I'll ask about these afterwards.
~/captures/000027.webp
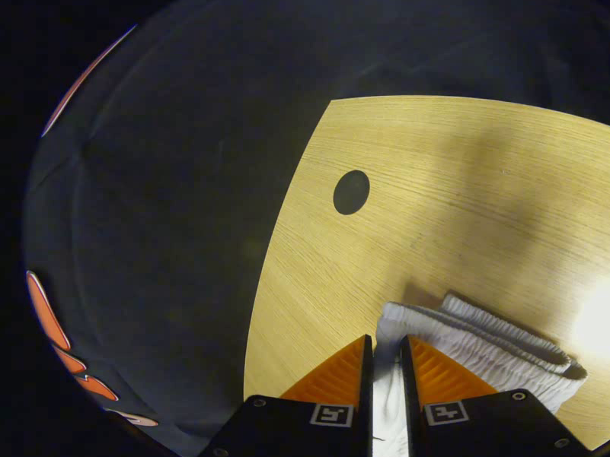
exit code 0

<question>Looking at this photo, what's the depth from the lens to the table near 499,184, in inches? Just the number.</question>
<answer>5.5</answer>
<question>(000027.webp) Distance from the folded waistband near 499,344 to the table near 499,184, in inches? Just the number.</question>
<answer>5.4</answer>
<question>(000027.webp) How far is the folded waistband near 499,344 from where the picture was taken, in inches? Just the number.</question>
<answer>4.0</answer>
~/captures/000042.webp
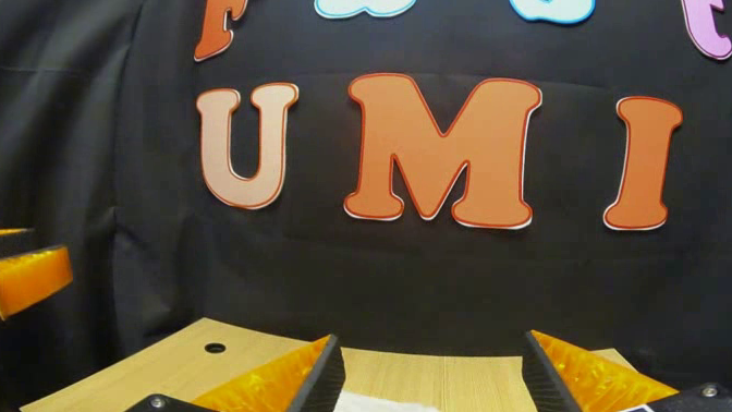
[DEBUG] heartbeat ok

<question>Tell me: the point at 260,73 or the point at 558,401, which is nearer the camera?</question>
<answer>point at 558,401</answer>
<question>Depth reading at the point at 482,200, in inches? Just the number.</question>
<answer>24.6</answer>
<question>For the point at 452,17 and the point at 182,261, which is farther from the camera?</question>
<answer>point at 182,261</answer>
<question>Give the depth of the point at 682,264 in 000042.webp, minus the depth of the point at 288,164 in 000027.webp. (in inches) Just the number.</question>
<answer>6.8</answer>
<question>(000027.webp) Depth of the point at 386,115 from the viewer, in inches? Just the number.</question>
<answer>10.1</answer>
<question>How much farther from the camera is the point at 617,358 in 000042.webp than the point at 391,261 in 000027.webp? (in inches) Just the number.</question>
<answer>14.6</answer>
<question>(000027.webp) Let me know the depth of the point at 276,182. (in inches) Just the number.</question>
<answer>14.4</answer>
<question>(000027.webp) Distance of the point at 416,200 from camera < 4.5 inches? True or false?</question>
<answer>false</answer>
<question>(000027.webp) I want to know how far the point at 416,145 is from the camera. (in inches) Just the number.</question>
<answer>8.4</answer>
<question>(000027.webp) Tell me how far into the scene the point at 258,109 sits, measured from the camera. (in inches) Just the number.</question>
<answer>11.9</answer>
